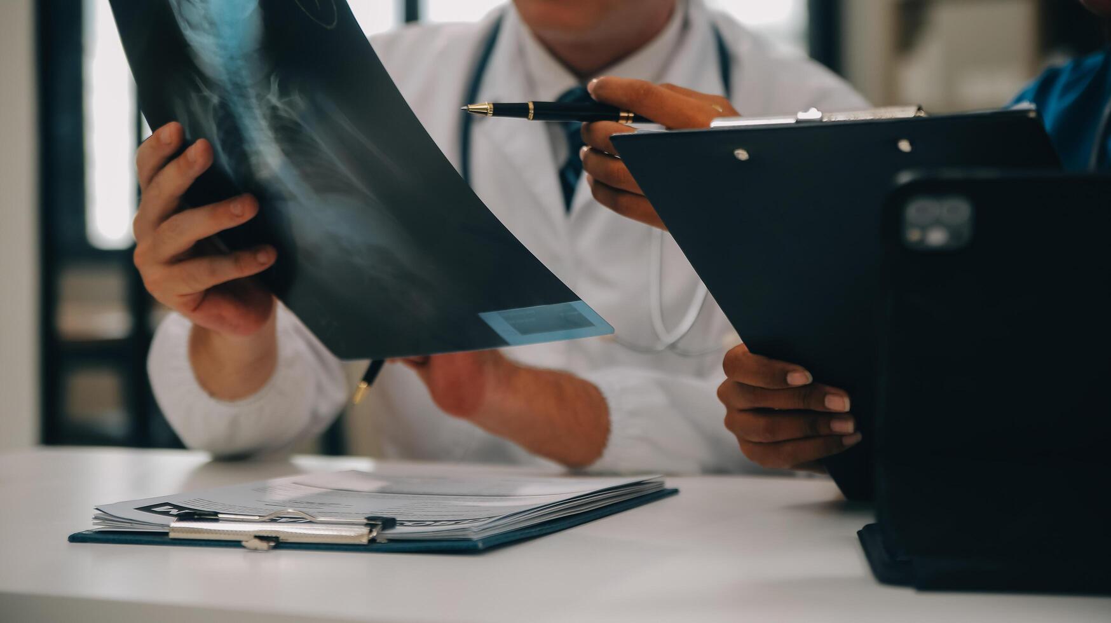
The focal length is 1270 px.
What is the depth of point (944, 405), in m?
0.513
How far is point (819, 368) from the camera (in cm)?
66.3
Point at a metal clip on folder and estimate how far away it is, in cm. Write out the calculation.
Location: (279, 529)
Edge pixels: (170, 526), (392, 526)
Size in the image = 392 − 170 = 222 px
Physical size ≈ 11.1 cm
Distance = focal length × physical size ÷ size in the image = 1270 × 11.1 ÷ 222 = 63.5 cm
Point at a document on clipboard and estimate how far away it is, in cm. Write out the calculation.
Location: (372, 510)
Edge pixels: (70, 536), (674, 492)
Size in the image = √((674 − 70)² + (536 − 492)²) = 606 px
Physical size ≈ 32.1 cm
Distance = focal length × physical size ÷ size in the image = 1270 × 32.1 ÷ 606 = 67.3 cm
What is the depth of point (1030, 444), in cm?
52.0
